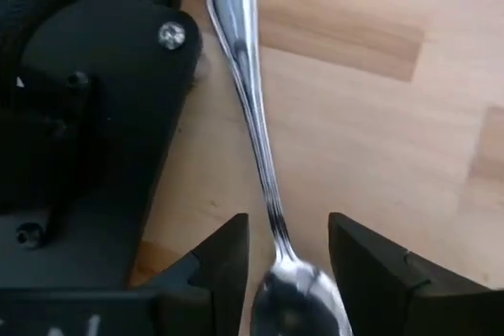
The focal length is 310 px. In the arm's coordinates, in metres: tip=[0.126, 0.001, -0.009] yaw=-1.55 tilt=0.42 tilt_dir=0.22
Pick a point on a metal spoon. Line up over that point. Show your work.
Metal spoon: at (260, 163)
Where the gripper would land: (291, 224)
Gap right in the image ≈ -0.012 m
Gap up in the image ≈ 0.024 m
Image right, in the arm's axes = (cos(yaw), sin(yaw)) = (cos(-1.55), sin(-1.55)) = (0.021, -1.000)
Image up, in the arm's axes = (-sin(yaw), cos(yaw)) = (1.000, 0.021)
Move = gap right × image right + gap up × image up = -0.012 × (0.021, -1.000) + 0.024 × (1.000, 0.021) = (0.024, 0.013) m
New position = tip + move = (0.126, 0.001) + (0.024, 0.013) = (0.150, 0.014) m
Distance to move = √(0.024² + 0.013²) = 0.027 m
Lined up before the move (within 0.02 m)? 0.027 ≥ 0.02, so no
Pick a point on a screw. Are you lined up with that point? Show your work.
Screw: at (78, 80)
Where the gripper would land: (291, 224)
Gap right in the image ≈ -0.075 m
Gap up in the image ≈ 0.053 m
Image right, in the arm's axes = (cos(yaw), sin(yaw)) = (cos(-1.55), sin(-1.55)) = (0.021, -1.000)
Image up, in the arm's axes = (-sin(yaw), cos(yaw)) = (1.000, 0.021)
Move = gap right × image right + gap up × image up = -0.075 × (0.021, -1.000) + 0.053 × (1.000, 0.021) = (0.051, 0.076) m
New position = tip + move = (0.126, 0.001) + (0.051, 0.076) = (0.177, 0.077) m
Distance to move = √(0.051² + 0.076²) = 0.092 m
Lined up (within 0.02 m)? 0.092 ≥ 0.02, so no
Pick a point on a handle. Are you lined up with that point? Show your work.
Handle: at (236, 57)
Where the gripper would land: (291, 224)
Gap right in the image ≈ -0.022 m
Gap up in the image ≈ 0.068 m
Image right, in the arm's axes = (cos(yaw), sin(yaw)) = (cos(-1.55), sin(-1.55)) = (0.021, -1.000)
Image up, in the arm's axes = (-sin(yaw), cos(yaw)) = (1.000, 0.021)
Move = gap right × image right + gap up × image up = -0.022 × (0.021, -1.000) + 0.068 × (1.000, 0.021) = (0.068, 0.023) m
New position = tip + move = (0.126, 0.001) + (0.068, 0.023) = (0.194, 0.024) m
Distance to move = √(0.068² + 0.023²) = 0.072 m
Lined up (within 0.02 m)? 0.072 ≥ 0.02, so no
